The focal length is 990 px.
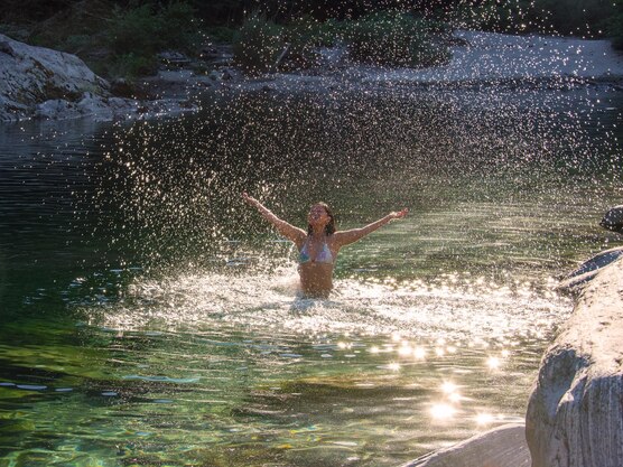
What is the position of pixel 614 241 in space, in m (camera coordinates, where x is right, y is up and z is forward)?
(4.42, -0.11, 14.44)

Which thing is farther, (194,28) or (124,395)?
(194,28)

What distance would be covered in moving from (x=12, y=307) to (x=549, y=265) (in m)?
6.58

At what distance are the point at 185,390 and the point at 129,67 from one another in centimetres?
3339

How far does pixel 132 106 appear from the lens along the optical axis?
3490cm

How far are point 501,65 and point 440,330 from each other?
134ft

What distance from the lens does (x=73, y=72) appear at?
34435 millimetres

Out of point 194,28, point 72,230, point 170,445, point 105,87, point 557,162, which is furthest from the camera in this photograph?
point 194,28

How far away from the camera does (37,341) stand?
29.6 ft

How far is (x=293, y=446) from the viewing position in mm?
6282

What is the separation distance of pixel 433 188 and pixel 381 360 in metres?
11.7

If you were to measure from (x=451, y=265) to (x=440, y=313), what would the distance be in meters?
2.43

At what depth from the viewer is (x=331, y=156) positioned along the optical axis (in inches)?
987

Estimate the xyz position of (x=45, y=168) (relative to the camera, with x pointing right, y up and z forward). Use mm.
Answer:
(-5821, 1422, 21692)

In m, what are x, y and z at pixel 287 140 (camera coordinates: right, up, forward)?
(-0.69, 2.65, 28.25)

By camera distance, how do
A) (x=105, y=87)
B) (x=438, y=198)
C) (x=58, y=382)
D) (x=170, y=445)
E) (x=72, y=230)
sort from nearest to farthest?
(x=170, y=445) → (x=58, y=382) → (x=72, y=230) → (x=438, y=198) → (x=105, y=87)

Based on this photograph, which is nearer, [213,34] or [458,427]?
[458,427]

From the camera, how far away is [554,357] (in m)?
4.11

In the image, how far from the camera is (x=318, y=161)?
2405 cm

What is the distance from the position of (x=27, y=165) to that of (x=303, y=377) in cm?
1552

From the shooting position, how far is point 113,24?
145 feet

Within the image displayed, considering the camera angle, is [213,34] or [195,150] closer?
[195,150]

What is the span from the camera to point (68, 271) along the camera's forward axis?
1220 cm
